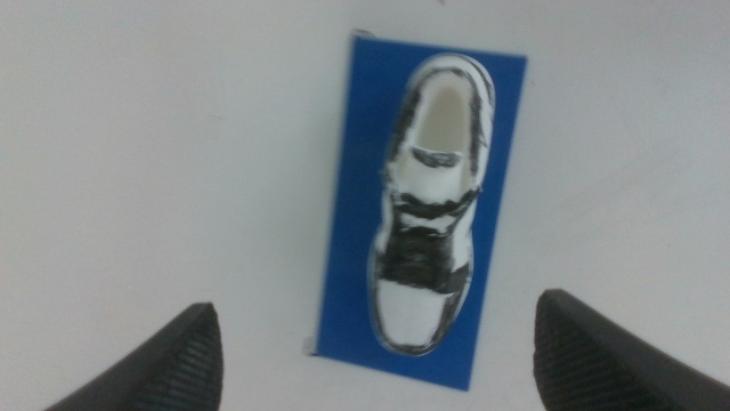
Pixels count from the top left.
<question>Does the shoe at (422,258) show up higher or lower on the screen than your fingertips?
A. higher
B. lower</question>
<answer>A</answer>
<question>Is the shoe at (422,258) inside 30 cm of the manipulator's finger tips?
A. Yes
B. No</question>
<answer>A</answer>
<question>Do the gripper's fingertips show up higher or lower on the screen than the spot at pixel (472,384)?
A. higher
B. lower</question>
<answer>A</answer>
